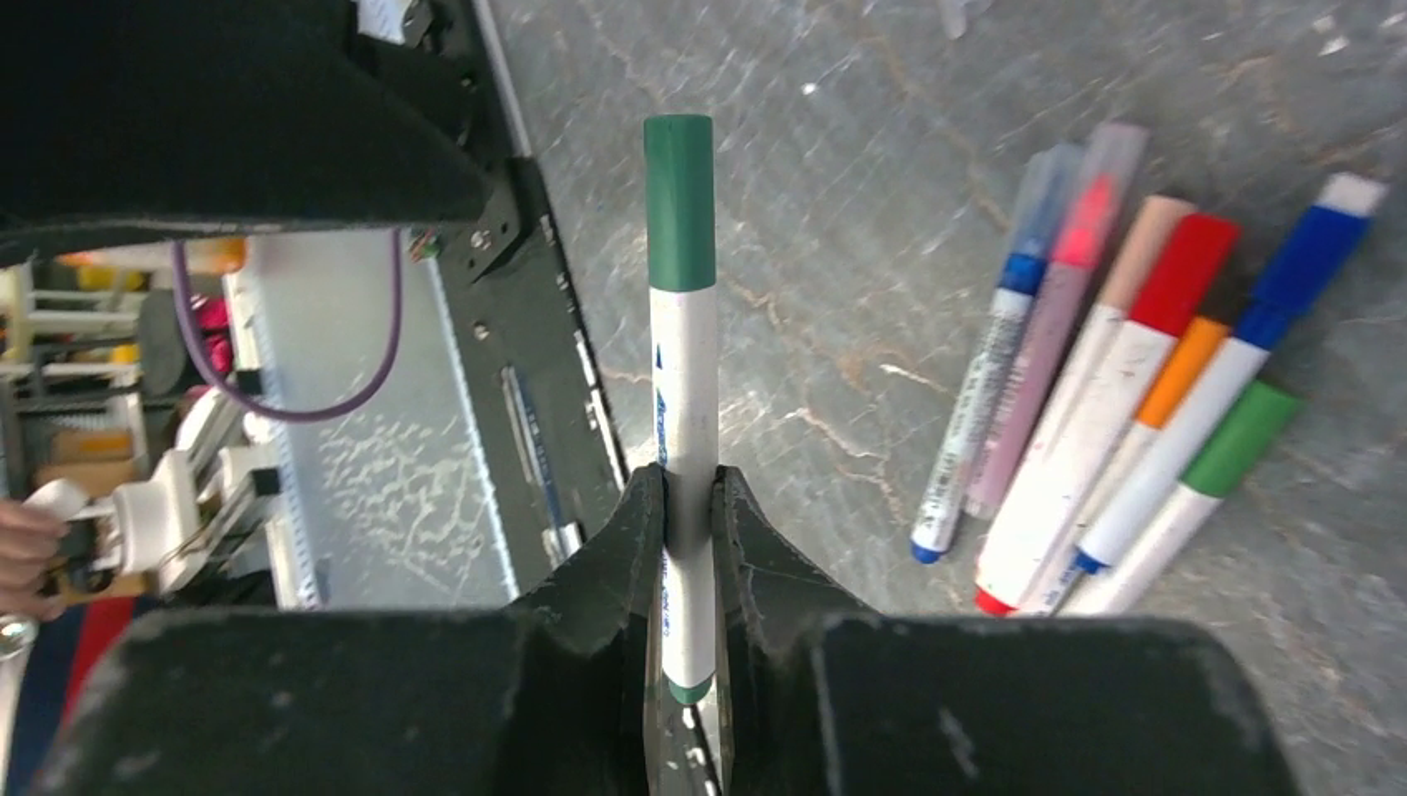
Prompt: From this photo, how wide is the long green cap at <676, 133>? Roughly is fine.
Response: roughly 1 cm

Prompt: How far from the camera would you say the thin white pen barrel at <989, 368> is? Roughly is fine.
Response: roughly 22 cm

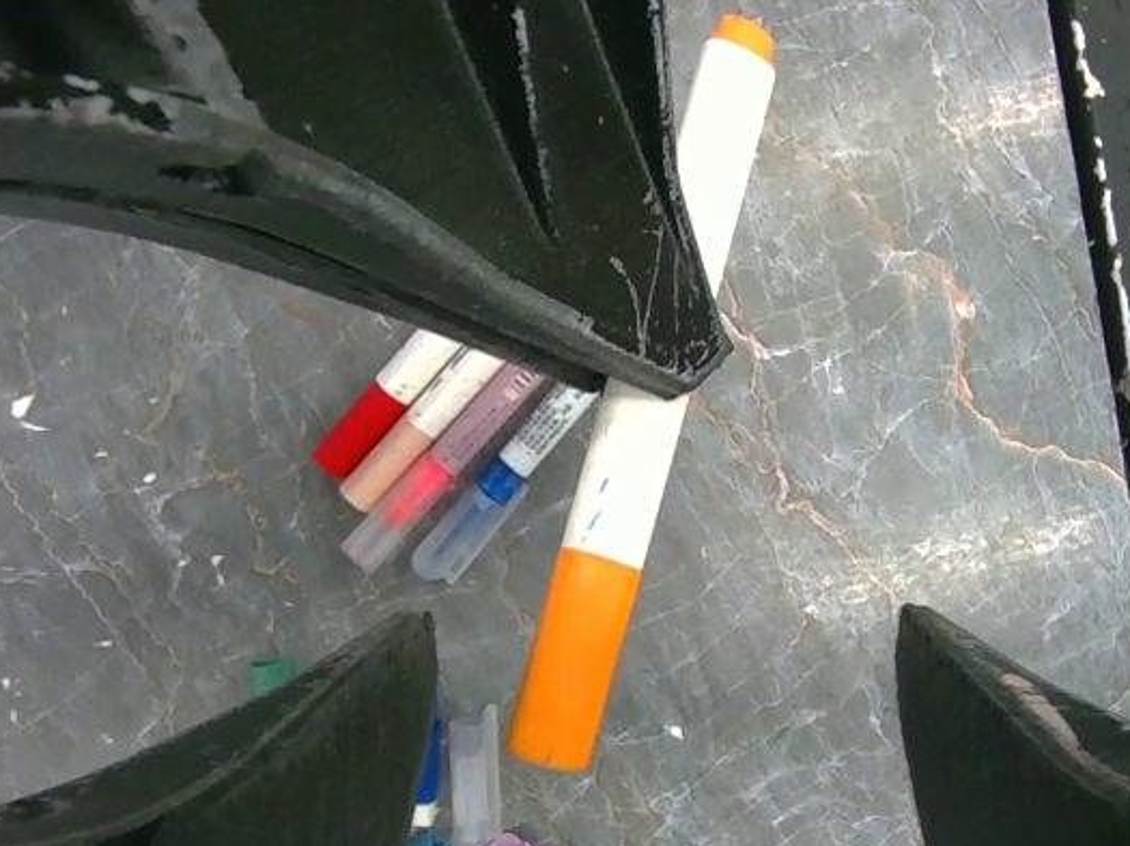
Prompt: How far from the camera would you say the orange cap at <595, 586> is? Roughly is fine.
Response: roughly 13 cm

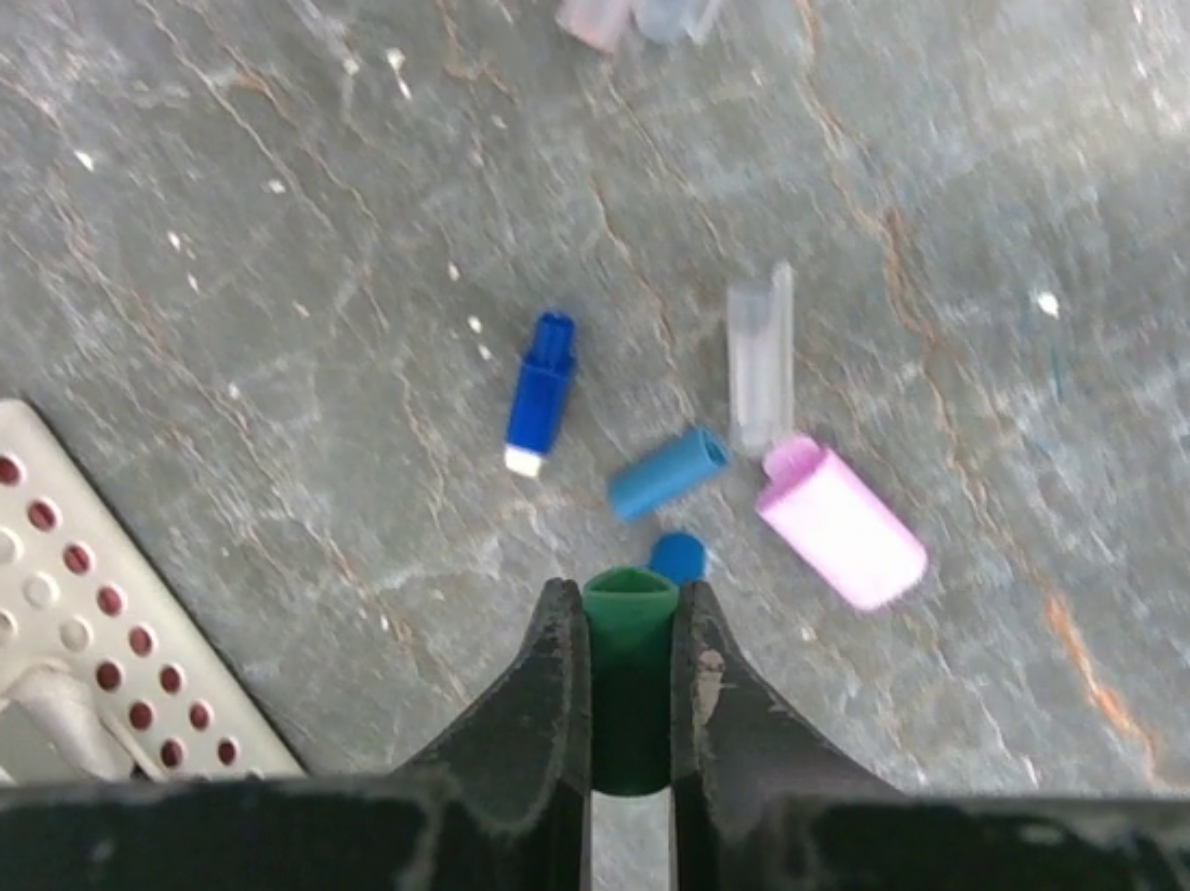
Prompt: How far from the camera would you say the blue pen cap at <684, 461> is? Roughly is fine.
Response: roughly 23 cm

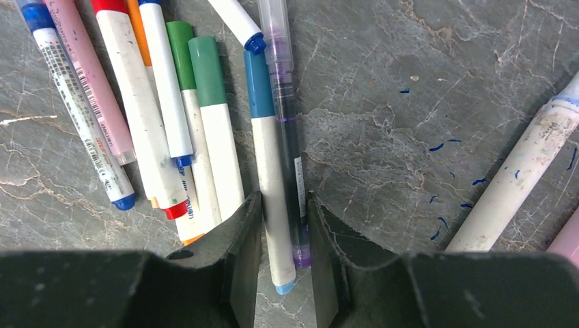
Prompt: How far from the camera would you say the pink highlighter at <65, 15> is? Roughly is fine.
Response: roughly 14 cm

